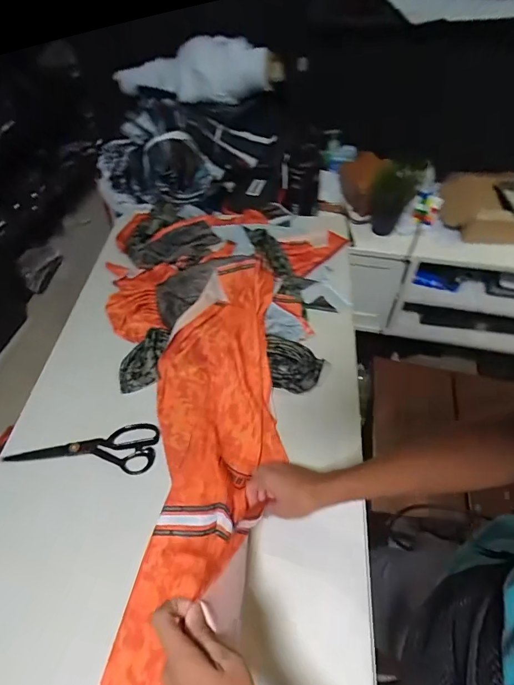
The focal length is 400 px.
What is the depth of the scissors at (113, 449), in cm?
66.4
